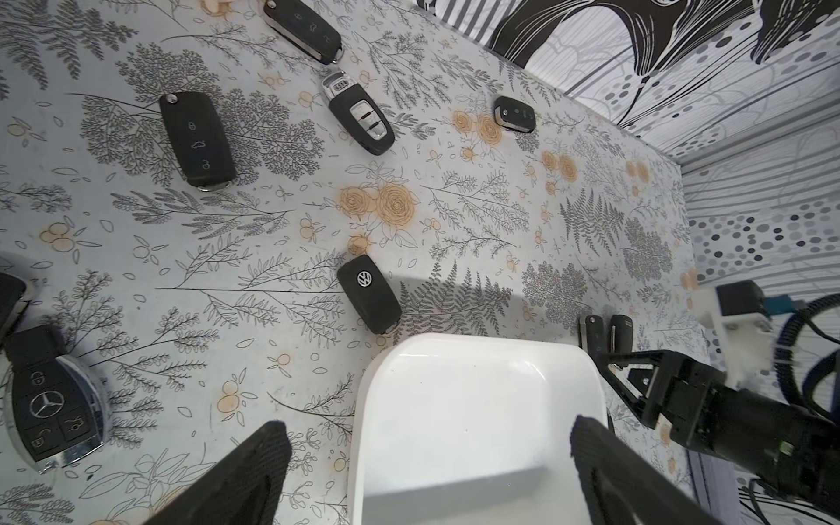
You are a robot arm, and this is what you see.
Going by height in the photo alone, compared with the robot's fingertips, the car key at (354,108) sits higher.
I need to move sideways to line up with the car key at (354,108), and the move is 66 millimeters to the left.
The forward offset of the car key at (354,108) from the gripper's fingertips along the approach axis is 248 millimeters.
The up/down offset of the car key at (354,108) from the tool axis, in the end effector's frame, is 86 millimeters up.
